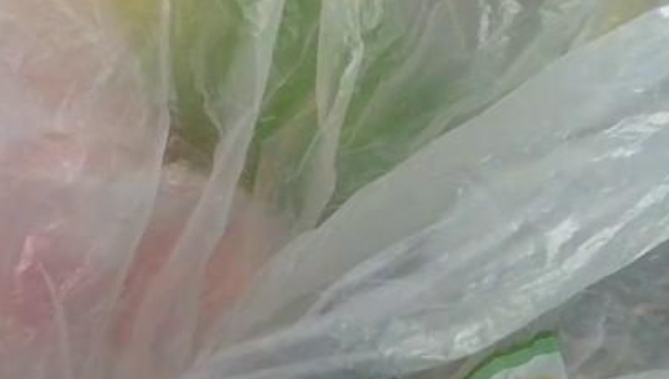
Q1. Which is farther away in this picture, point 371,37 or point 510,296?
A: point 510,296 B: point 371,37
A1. B

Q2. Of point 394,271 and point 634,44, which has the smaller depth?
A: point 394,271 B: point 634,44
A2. A

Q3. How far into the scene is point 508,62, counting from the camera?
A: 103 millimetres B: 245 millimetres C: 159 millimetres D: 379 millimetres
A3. C

